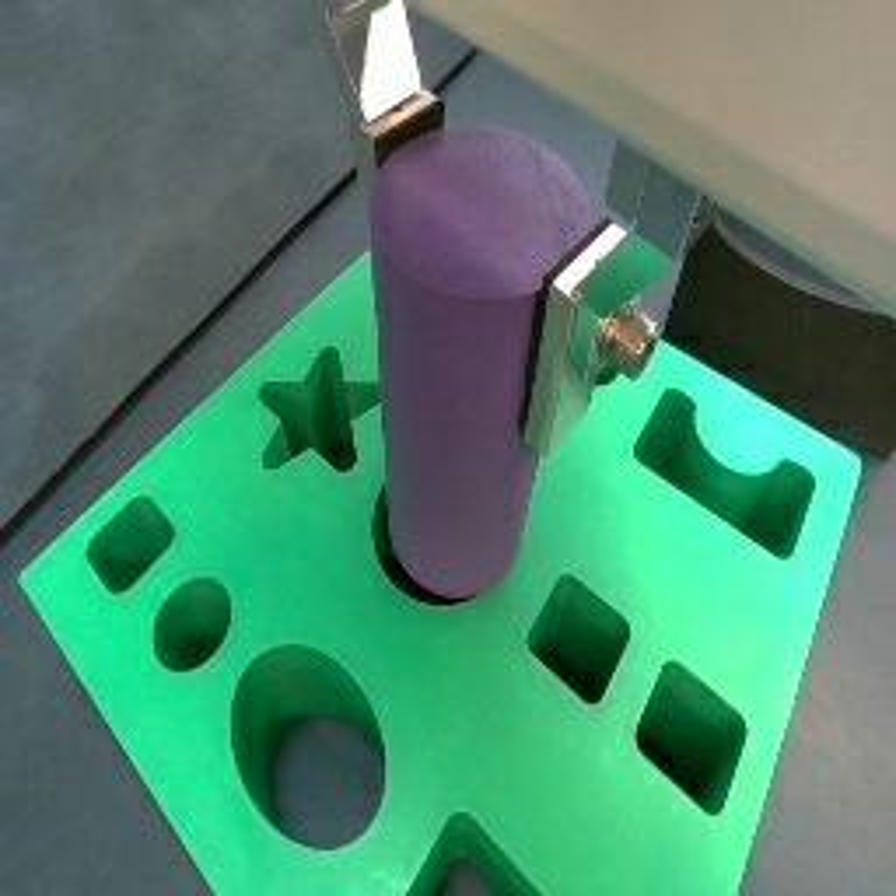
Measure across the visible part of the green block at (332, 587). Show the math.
Real span ≈ 25.6 cm
Endpoints: (80, 514), (789, 720)
Span in pixels = √((789 − 80)² + (720 − 514)²) = 738 px
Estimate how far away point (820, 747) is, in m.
0.211
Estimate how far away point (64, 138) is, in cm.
29.6
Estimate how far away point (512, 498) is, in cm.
15.3
